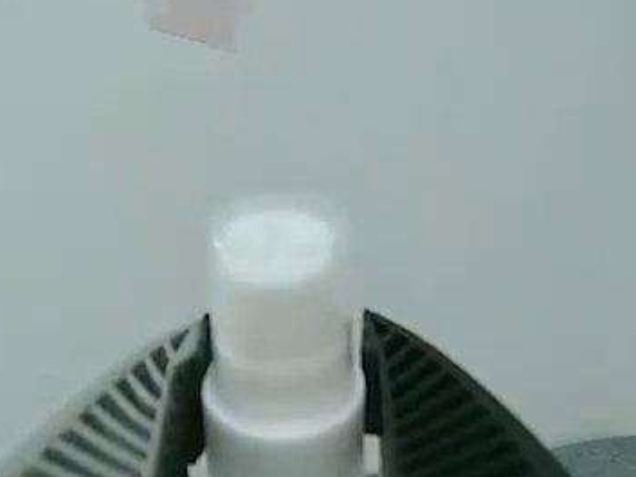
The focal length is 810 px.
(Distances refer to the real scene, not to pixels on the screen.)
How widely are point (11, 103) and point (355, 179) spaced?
9.43 inches

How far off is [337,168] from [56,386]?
0.240 metres

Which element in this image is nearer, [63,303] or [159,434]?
[159,434]

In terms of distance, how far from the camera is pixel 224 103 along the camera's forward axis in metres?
0.527

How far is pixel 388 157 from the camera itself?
23.37 inches

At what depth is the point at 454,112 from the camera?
60.2cm

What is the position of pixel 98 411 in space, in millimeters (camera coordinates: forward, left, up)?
(103, 27, -22)

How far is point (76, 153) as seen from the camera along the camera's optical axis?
49.7 cm

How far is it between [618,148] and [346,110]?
0.246 m

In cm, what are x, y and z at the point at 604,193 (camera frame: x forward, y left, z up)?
(67.5, -23.8, 3.8)

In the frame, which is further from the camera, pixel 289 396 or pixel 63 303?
pixel 63 303

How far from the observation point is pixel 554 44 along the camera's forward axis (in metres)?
0.609

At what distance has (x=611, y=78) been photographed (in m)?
0.635

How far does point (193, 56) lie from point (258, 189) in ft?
0.333

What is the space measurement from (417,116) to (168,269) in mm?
210

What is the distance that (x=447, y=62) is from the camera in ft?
1.919

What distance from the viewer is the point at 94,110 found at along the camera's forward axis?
49.5 cm

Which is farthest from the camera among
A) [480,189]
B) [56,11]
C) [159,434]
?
[480,189]

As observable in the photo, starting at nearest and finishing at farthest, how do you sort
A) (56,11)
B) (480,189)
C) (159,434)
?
(159,434), (56,11), (480,189)

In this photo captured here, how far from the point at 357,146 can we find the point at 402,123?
39mm

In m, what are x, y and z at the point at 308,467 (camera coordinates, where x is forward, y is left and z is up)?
(0.120, 0.001, -0.033)

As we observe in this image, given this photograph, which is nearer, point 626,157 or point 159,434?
point 159,434

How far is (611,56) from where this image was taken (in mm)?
628
